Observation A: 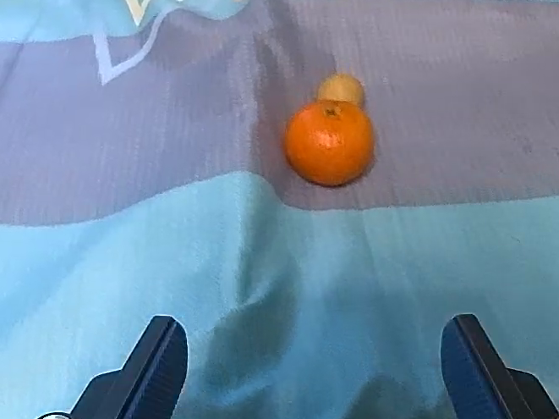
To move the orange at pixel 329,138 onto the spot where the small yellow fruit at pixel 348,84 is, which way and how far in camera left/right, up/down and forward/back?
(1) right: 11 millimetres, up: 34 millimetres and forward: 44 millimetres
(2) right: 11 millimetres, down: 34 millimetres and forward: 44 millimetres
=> (1) right: 11 millimetres, up: 34 millimetres and forward: 44 millimetres
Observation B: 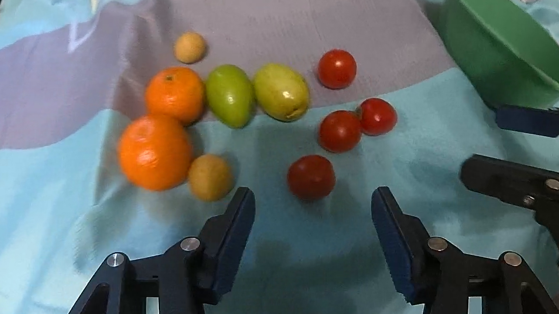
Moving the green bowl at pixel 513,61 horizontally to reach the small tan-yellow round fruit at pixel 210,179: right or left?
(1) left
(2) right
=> (1) left
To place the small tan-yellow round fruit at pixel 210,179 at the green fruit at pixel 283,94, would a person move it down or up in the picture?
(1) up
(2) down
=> (1) up
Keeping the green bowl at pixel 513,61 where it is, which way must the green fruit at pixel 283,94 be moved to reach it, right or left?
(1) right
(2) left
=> (1) right
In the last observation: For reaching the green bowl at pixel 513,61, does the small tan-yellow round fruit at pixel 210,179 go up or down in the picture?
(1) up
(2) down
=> (1) up
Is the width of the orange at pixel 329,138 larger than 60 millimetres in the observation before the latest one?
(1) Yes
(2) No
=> (2) No
